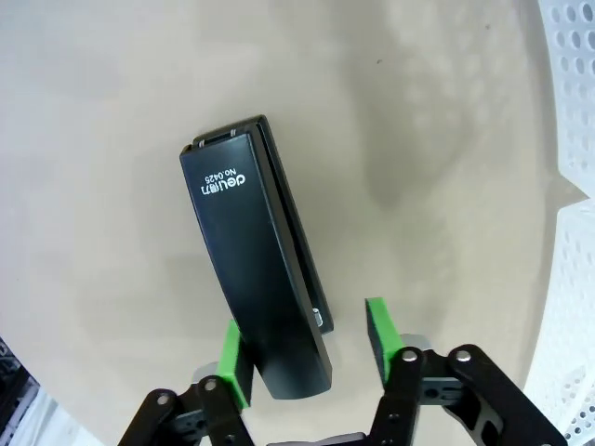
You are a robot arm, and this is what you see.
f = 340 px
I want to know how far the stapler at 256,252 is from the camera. about 11.5 cm
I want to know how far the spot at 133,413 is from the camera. about 23.8 cm
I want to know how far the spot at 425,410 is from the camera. about 23.0 cm
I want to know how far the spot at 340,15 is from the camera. about 11.6 cm
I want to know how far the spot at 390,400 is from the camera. about 8.2 cm
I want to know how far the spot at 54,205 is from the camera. about 15.3 cm
